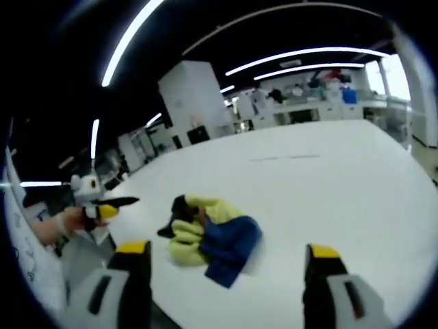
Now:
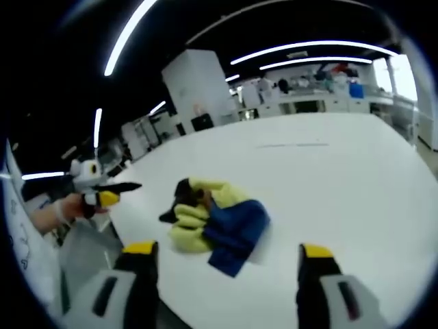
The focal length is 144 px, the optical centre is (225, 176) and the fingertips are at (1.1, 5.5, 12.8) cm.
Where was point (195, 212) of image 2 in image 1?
[191, 227]
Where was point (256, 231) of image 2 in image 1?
[249, 245]
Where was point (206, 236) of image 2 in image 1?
[202, 250]
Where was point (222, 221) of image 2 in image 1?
[217, 236]
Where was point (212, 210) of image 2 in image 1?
[207, 226]
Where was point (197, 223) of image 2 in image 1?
[193, 238]
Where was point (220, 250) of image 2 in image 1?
[215, 263]
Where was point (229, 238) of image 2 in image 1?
[223, 252]
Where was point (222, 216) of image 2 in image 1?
[217, 232]
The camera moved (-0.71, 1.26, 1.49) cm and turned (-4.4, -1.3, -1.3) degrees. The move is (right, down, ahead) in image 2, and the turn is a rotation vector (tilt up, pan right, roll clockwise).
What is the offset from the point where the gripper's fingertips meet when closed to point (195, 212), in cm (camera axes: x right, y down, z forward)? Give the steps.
Same point in image 1: (191, 227)
Lens distortion: small
With the camera's turn undone = (191, 227) rotated by (4.4, 1.3, 1.3) degrees = (194, 214)
Shift in y = 214 − 212 = 2 px, too small to triangulate
Estimated depth ≈ 27.4 cm
Right of the camera ≈ -5.9 cm
Down from the camera ≈ 7.0 cm
From the fingertips = (right, down, depth) − fingertips = (-5.9, 7.0, 27.4) − (1.1, 5.5, 12.8) = (-7.0, 1.5, 14.6) cm
Between the fingers? no
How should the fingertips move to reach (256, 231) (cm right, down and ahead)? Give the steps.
Same point in image 1: (249, 245)
Lens distortion: small
With the camera's turn undone = (249, 245) rotated by (4.4, 1.3, 1.3) degrees = (250, 233)
Shift in x = 250 − 256 = -6 px, too small to triangulate
Estimated depth ≈ 20.5 cm
Right of the camera ≈ 4.8 cm
Down from the camera ≈ 8.4 cm
From the fingertips = (right, down, depth) − fingertips = (4.8, 8.4, 20.5) − (1.1, 5.5, 12.8) = (3.7, 2.9, 7.7) cm
Between the fingers? no
